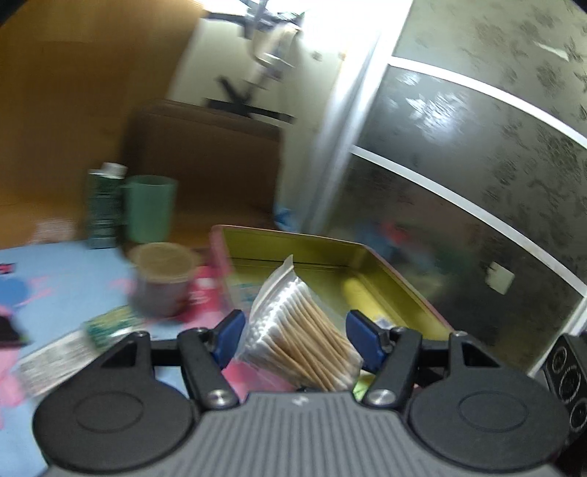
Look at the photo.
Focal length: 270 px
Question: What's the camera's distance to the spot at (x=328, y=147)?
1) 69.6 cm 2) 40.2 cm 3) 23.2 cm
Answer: 1

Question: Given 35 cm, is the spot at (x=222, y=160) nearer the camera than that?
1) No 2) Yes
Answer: 1

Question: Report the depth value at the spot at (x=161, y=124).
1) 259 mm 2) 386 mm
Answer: 2

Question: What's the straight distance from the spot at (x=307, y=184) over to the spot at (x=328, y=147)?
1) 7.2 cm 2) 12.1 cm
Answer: 2

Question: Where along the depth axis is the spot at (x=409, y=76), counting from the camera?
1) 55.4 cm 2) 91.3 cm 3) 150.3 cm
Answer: 1

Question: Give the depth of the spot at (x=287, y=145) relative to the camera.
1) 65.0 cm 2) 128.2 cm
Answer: 1

